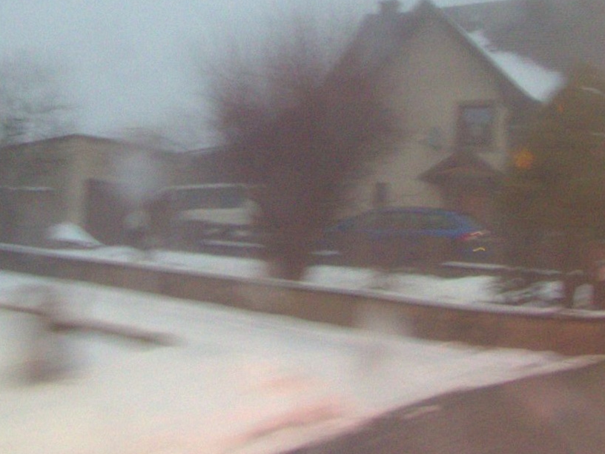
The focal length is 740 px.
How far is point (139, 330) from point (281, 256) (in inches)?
120

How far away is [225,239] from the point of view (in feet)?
58.8

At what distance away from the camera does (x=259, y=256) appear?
9.73 meters

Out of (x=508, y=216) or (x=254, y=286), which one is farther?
(x=508, y=216)

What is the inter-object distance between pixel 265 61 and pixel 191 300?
310cm

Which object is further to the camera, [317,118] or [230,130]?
[230,130]

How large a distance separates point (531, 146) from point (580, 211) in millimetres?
1003

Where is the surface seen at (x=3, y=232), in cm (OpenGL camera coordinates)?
(-553, -10, -1293)

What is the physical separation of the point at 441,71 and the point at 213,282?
613 inches

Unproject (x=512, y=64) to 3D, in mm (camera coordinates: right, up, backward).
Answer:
(6291, 4800, -24195)

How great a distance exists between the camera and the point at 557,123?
379 inches

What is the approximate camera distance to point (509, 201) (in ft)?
32.5

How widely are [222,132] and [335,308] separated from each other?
2791 mm

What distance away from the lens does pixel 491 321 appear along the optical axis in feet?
26.4

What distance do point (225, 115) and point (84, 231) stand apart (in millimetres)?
11235

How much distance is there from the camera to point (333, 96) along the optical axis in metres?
9.34

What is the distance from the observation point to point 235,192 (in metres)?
9.71

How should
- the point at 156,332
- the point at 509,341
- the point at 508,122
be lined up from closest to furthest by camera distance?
the point at 156,332, the point at 509,341, the point at 508,122

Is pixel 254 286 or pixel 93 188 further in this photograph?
pixel 93 188

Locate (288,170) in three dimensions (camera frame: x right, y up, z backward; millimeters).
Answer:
(-211, 700, -9530)

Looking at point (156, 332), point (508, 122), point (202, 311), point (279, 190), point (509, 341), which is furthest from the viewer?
point (508, 122)

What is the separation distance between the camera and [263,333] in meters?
7.39

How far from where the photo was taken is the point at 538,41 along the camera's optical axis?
24991 millimetres
